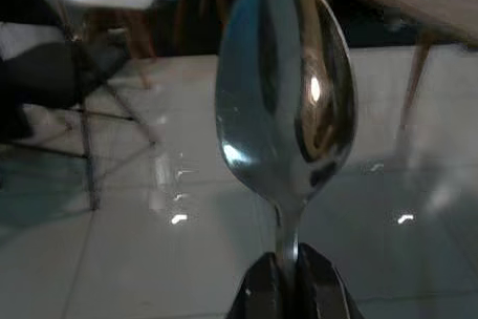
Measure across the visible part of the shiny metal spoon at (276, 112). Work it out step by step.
True size ≈ 3.7 cm
Opposite edges: (215, 112), (356, 112)
Apparent size = 356 − 215 = 141 px
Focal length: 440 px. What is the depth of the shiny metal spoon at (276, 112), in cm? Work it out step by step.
Distance = focal length × true size / apparent size = 440 × 3.7 / 141 = 11.5 cm
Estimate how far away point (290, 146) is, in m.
0.11
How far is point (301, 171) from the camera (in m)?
0.11
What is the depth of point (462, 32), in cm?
60.9
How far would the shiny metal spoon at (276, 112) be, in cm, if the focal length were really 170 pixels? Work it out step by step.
Distance = focal length × true size / apparent size = 170 × 3.7 / 141 = 4.5 cm
